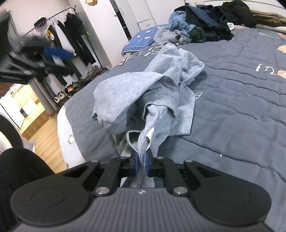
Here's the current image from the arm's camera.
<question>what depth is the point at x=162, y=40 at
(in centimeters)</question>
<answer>69.3</answer>
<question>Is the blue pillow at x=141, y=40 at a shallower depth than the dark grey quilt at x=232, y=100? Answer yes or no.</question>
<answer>no</answer>
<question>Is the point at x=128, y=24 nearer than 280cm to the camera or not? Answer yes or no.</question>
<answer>yes</answer>
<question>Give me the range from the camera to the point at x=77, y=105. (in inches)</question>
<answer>21.4</answer>
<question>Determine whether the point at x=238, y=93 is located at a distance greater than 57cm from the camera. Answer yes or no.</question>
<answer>no</answer>
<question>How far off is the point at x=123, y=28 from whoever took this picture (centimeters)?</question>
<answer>158.4</answer>
